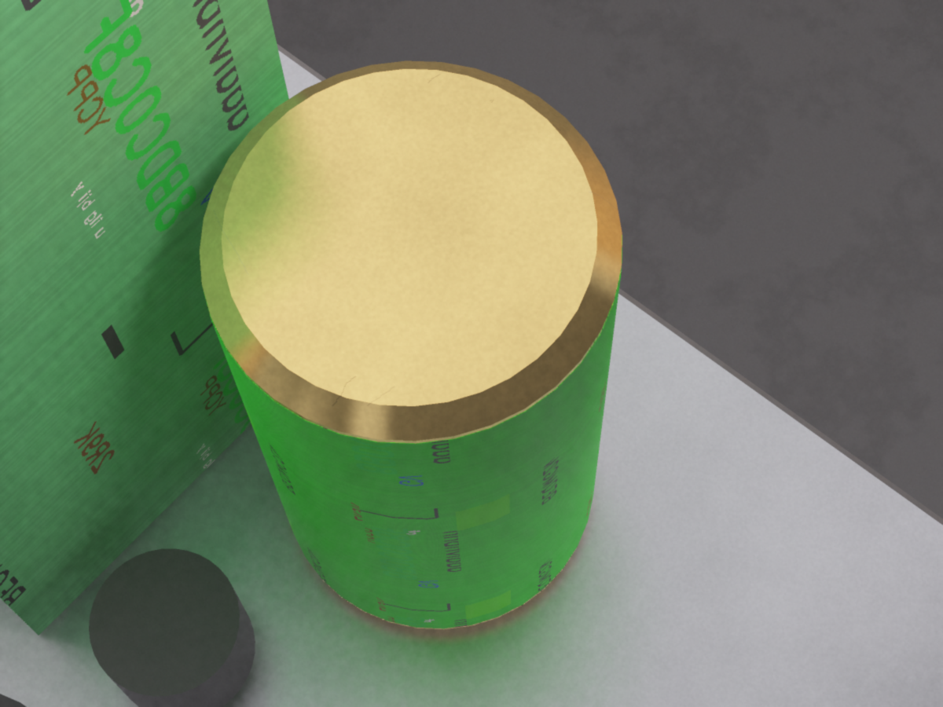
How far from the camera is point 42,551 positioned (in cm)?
35.2

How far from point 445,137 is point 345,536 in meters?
0.08

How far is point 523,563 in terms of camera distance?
1.137 feet

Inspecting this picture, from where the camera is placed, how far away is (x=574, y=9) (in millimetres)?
1193

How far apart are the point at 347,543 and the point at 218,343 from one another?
0.170ft

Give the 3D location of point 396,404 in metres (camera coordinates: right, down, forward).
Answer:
(-0.011, 0.007, 0.267)

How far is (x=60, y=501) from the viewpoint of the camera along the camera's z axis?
343 mm

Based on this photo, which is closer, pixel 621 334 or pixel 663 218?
pixel 621 334

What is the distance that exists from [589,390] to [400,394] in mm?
39

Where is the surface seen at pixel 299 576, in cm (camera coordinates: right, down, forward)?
(-3.7, 4.7, 38.3)

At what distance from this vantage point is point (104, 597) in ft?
1.18

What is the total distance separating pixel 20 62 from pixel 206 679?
0.493 ft

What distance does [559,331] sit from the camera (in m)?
0.27

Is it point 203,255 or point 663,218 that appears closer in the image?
point 203,255

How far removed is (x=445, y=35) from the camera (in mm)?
1188

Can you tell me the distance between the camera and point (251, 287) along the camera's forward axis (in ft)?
0.90

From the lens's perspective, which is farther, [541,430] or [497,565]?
[497,565]
